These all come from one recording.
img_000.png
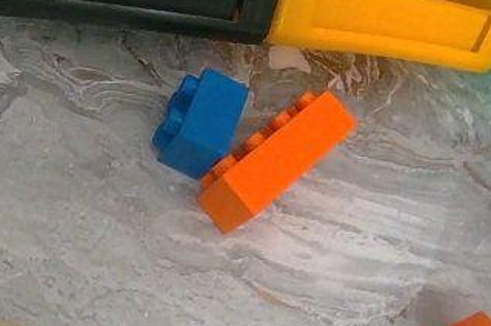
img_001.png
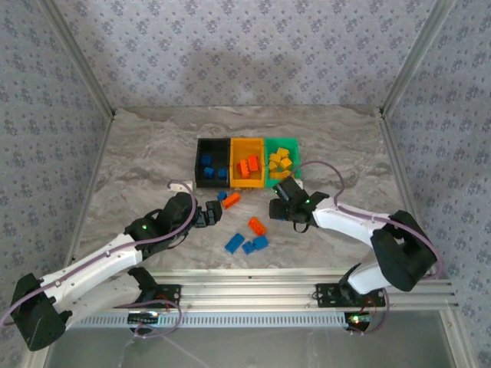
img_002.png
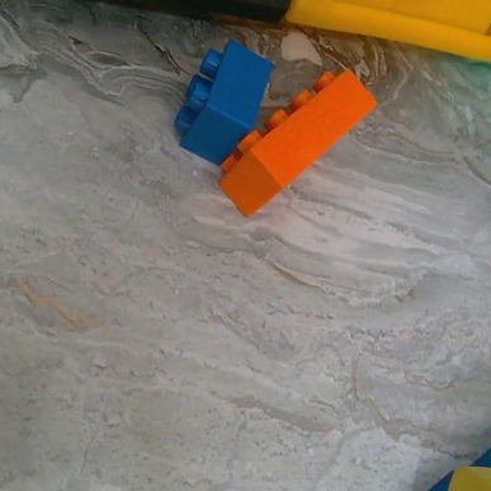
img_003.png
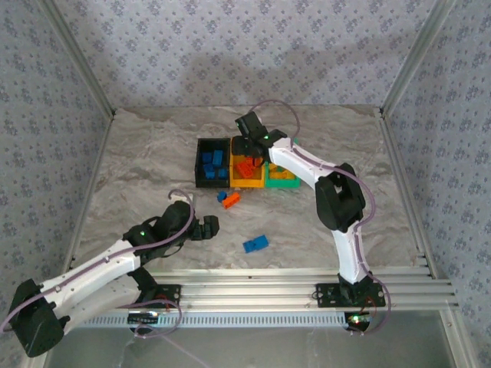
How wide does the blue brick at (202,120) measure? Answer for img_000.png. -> Roughly 28 millimeters.
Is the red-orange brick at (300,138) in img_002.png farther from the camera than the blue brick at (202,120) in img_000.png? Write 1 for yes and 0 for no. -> 0
